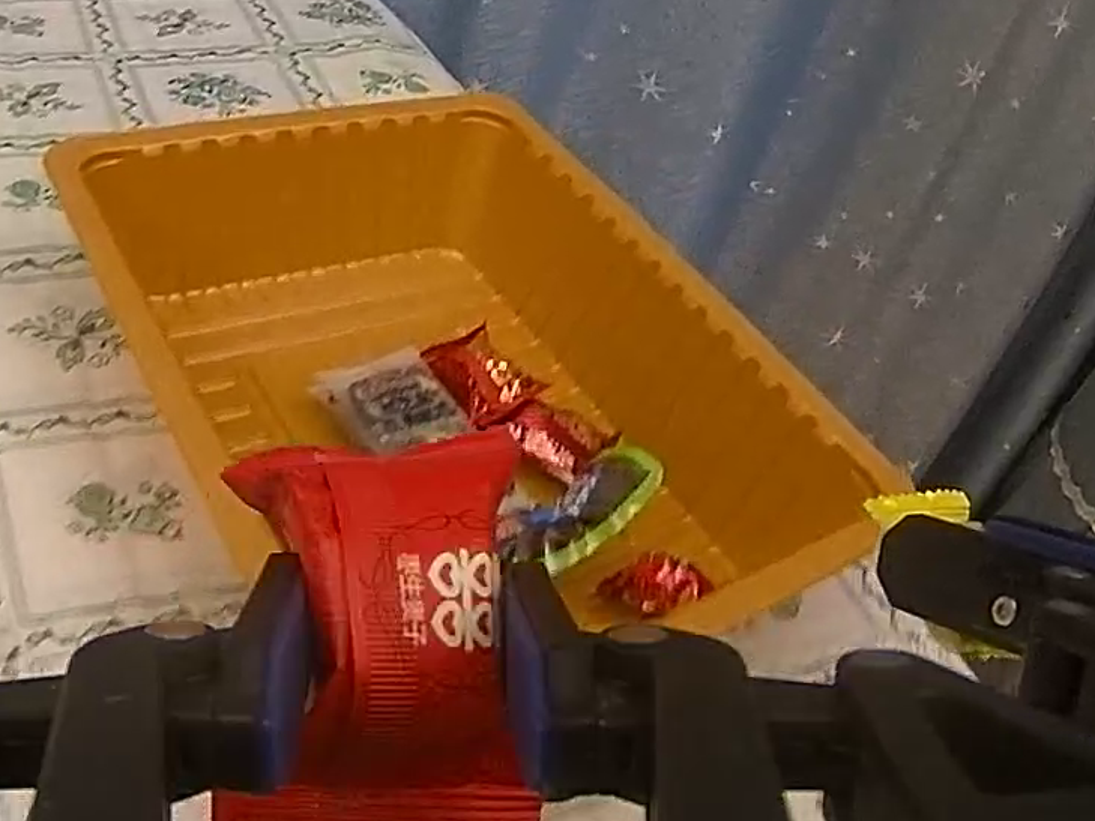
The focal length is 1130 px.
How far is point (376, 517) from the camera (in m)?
0.142
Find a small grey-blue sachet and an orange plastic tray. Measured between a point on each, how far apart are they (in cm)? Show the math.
Small grey-blue sachet: pixel (392, 399), depth ≈ 38.5 cm
Orange plastic tray: pixel (355, 219), depth ≈ 46.8 cm
Offset in the image plane ≈ 7.1 cm
Depth offset = 46.8 − 38.5 = 8.3 cm
Total distance = √(offset in the image plane² + depth offset²) = √(7.1² + 8.3²) = 10.9 cm
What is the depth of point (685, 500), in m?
0.401
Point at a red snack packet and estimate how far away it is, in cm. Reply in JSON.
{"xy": [407, 640], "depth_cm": 13.3}
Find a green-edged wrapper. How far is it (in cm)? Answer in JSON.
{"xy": [618, 508], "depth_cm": 33.9}
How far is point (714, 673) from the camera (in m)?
0.095
